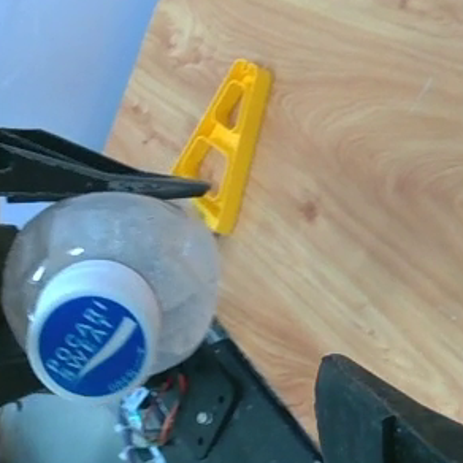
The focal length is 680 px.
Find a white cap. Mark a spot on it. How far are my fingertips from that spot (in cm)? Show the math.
Where the fingertips would meet: at (145, 359), depth ≈ 14.9 cm
White cap: at (92, 336), depth ≈ 15.3 cm
Ahead = object depth - fingertip depth = 15.3 - 14.9 = 0.4 cm
Right of the fingertips ≈ -1.2 cm
Down from the fingertips ≈ -0.5 cm
Total distance = √(ahead² + right² + down²) = √(0.4² + (-1.2)² + (-0.5)²) = 1.4 cm
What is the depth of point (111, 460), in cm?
64.4
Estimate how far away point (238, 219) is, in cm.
52.8
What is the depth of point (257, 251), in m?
0.505
